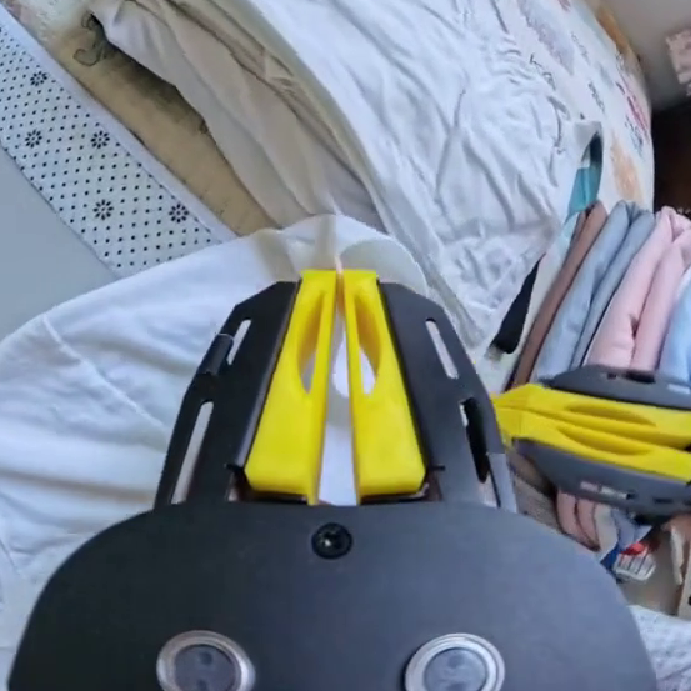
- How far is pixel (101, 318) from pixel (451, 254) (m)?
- roughly 0.170 m
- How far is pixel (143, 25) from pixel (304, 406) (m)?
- roughly 0.171 m
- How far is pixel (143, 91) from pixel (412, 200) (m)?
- roughly 0.145 m
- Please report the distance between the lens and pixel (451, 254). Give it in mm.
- roughly 173 mm
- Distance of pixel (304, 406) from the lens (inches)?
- roughly 3.1 in
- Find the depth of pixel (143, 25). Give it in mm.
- roughly 94 mm
